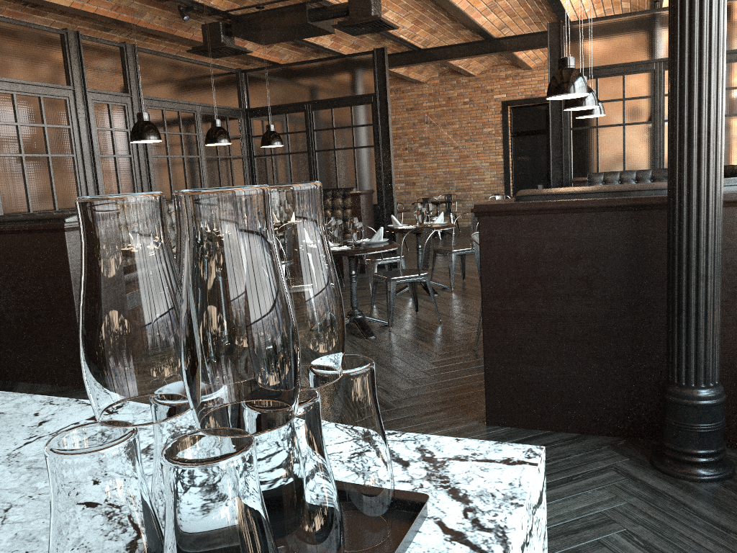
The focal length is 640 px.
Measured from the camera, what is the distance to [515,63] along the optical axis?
13282 millimetres

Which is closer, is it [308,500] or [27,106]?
[308,500]

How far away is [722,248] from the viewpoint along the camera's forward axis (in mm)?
2785

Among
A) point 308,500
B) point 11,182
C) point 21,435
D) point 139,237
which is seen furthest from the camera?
point 11,182

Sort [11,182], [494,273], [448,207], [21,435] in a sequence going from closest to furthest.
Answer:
1. [21,435]
2. [494,273]
3. [11,182]
4. [448,207]

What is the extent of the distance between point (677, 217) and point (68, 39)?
6518 mm

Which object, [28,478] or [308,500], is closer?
[308,500]

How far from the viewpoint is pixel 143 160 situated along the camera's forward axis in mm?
7845

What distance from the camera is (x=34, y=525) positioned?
832 mm

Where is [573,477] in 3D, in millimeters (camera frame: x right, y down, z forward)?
(878, 857, 2729)

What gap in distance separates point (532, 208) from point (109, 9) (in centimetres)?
686

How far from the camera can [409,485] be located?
2.87ft

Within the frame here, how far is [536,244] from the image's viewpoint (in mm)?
3090

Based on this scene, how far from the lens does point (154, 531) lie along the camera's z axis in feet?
1.89

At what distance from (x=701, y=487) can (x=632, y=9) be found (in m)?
9.31

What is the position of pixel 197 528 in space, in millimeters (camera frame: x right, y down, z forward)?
(-134, 197, 499)

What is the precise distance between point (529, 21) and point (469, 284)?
5.43m

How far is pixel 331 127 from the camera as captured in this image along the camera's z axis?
9349 millimetres

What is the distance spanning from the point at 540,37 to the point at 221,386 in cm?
1111

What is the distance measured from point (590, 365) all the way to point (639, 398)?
0.26m

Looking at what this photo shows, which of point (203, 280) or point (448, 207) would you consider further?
point (448, 207)

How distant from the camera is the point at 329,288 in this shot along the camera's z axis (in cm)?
65

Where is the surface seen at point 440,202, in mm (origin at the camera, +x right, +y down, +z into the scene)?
(1465, -1509, 13059)
